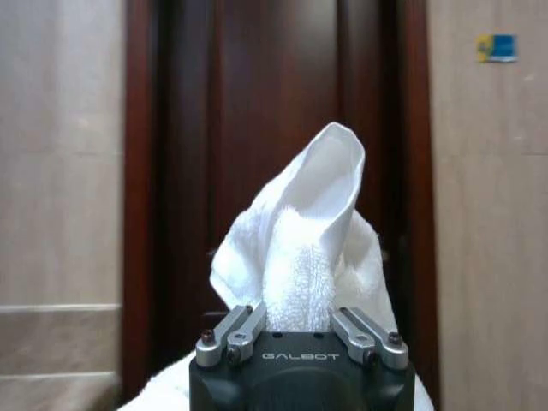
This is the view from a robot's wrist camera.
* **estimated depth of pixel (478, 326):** 74.7 cm
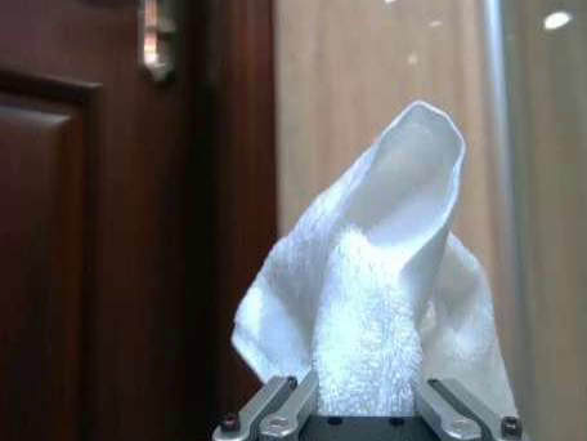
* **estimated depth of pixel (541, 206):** 72.9 cm
